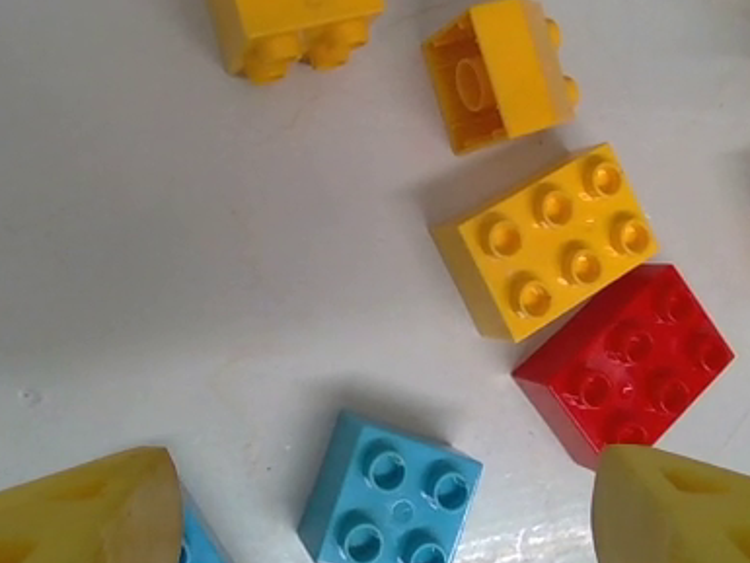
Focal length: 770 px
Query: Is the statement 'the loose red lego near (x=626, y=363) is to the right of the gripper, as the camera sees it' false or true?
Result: true
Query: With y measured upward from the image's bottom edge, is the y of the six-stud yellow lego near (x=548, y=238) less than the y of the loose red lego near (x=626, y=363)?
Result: no
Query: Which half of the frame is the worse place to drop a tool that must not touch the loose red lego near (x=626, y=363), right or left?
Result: right
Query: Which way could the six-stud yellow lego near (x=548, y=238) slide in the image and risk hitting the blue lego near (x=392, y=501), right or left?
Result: left
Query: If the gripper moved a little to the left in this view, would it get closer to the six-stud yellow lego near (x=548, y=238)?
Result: no
